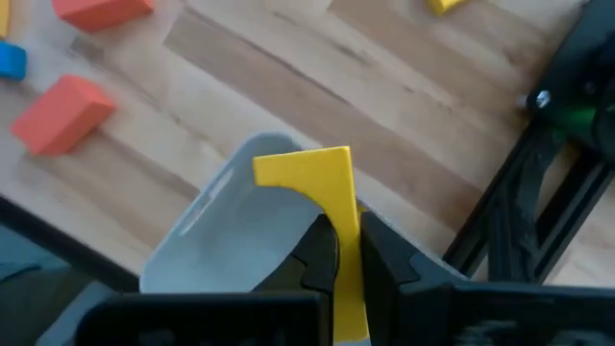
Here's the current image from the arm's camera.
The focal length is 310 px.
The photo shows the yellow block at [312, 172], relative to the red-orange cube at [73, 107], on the right.
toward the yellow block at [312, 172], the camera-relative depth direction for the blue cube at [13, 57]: closer
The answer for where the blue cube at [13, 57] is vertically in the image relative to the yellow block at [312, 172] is up.
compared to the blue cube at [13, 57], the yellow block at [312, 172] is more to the right in this shot.
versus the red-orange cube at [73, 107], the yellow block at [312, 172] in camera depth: closer
